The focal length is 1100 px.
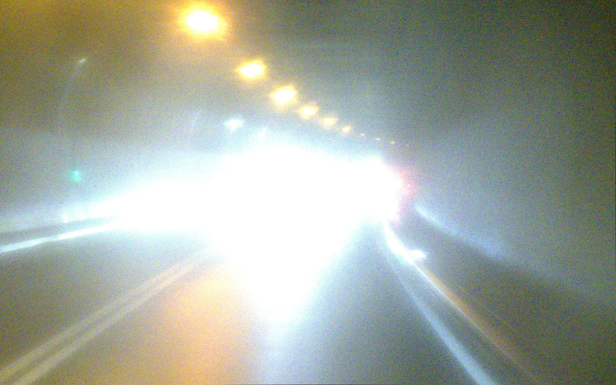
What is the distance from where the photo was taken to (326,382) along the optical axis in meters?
8.39

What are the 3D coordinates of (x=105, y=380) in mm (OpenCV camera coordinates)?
(-1484, 1409, 8129)

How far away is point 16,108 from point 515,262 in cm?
1372

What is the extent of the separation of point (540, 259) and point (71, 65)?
688 inches

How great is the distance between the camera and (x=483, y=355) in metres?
8.88

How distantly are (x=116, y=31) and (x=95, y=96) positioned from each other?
6584 millimetres

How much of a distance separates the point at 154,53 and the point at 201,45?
4.59 feet

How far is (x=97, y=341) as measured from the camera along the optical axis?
1000cm

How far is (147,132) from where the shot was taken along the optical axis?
3994 centimetres

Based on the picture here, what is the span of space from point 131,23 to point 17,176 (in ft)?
14.6

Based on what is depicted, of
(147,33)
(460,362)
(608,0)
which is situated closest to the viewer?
(460,362)

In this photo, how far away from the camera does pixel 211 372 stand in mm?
8591

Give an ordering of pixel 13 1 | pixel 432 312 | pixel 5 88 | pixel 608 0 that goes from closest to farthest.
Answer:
pixel 608 0 → pixel 432 312 → pixel 13 1 → pixel 5 88

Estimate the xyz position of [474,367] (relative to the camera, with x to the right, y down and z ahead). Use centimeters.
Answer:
(137, 145, 895)

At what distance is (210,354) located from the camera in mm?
9367

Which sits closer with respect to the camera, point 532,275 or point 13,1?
point 532,275

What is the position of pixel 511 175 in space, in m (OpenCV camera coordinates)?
(3.40, -0.22, 18.13)

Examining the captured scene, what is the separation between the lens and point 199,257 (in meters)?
19.9

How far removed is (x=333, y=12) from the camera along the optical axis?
2365cm

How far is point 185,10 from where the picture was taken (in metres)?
23.5

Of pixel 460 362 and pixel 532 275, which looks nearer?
pixel 460 362

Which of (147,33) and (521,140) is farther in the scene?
(147,33)

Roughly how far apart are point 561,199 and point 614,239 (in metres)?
3.06
